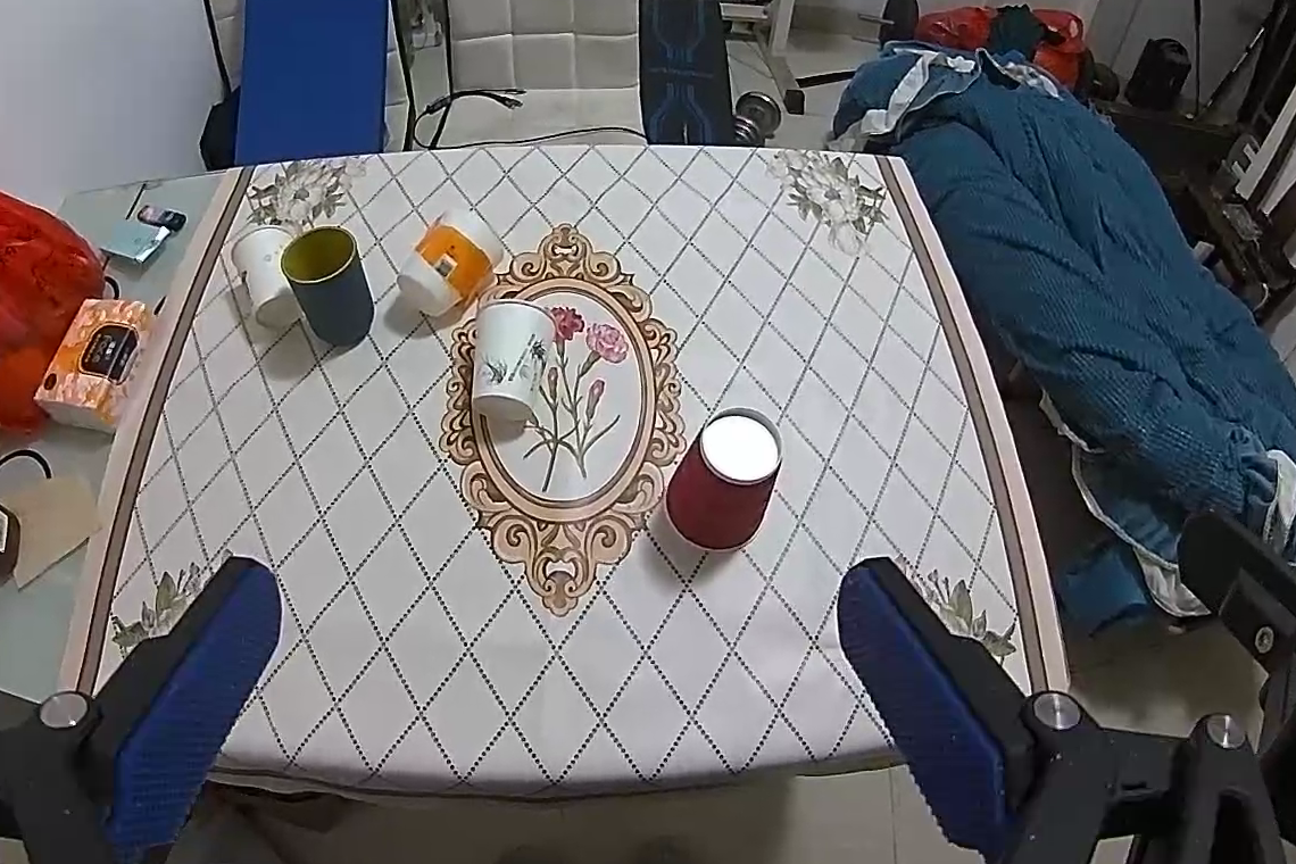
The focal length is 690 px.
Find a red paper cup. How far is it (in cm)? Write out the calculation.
Pixel: (722, 483)
Edge pixels: (683, 457), (769, 500)
Apparent span = sqrt((769 - 683)^2 + (500 - 457)^2) = 96 px
True span: about 7.3 cm
Distance = focal length * true span / apparent span = 690 * 7.3 / 96 = 52.5 cm
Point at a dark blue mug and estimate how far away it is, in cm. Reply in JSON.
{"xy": [326, 284], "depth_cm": 60.1}
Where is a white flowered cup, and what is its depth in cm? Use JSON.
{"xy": [508, 362], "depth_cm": 59.0}
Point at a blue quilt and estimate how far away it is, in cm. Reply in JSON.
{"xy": [1108, 316], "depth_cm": 107.1}
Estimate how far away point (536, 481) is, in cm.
59.0
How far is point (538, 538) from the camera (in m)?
0.560
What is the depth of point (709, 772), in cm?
45.0
